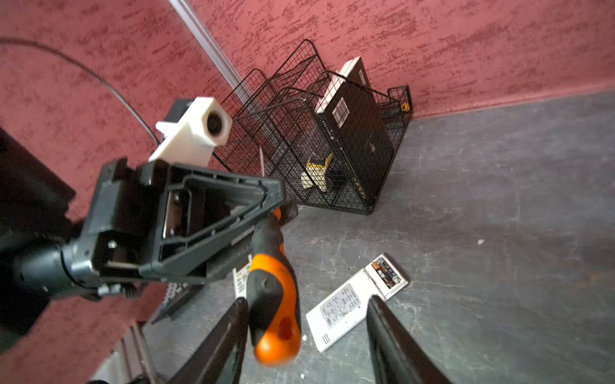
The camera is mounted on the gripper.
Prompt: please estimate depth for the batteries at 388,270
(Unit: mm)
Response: It's about 322 mm away.

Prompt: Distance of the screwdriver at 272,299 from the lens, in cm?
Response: It's roughly 9 cm from the lens.

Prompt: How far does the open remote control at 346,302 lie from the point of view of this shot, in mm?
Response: It's roughly 320 mm from the lens.

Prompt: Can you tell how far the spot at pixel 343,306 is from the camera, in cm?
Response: Roughly 32 cm from the viewpoint.

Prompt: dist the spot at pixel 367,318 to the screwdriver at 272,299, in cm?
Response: I'd say 4 cm.

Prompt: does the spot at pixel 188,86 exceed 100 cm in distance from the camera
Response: no

